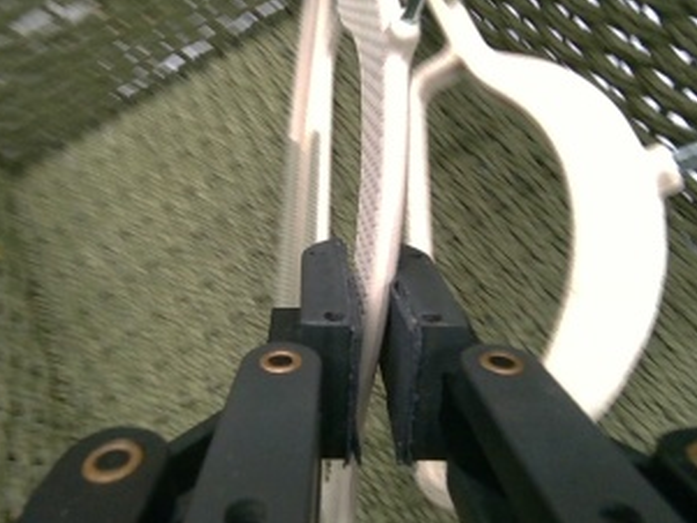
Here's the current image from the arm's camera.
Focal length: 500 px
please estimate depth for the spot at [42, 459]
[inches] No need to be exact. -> ~7in.
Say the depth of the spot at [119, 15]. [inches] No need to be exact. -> ~10in.
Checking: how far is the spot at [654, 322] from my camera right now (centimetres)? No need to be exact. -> ~19cm.
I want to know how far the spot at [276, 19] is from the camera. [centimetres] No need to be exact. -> ~30cm.
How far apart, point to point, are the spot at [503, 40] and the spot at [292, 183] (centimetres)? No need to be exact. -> ~12cm.
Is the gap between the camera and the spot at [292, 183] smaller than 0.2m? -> No.
